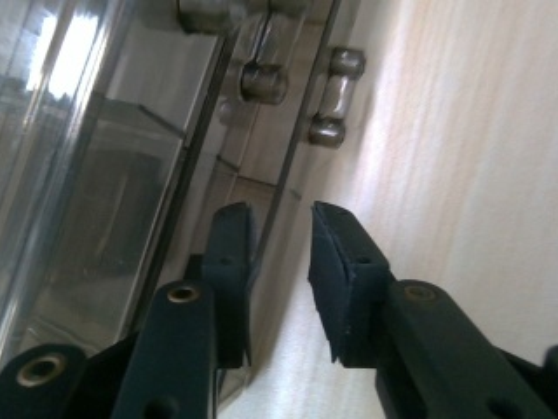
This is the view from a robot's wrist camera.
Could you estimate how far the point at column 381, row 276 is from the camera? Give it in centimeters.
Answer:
Roughly 7.4 centimeters
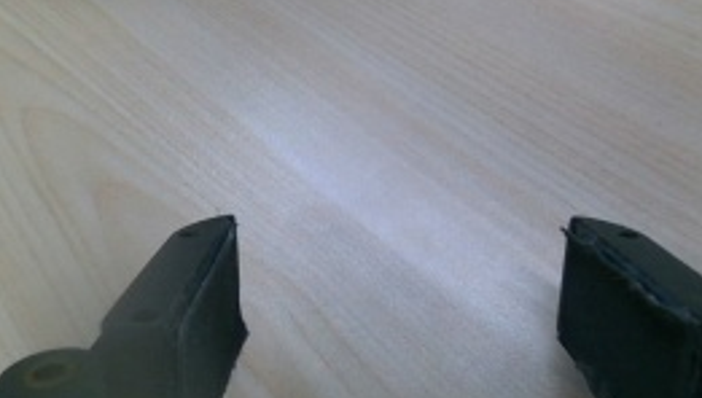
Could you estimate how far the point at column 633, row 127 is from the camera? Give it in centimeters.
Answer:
Roughly 12.9 centimeters
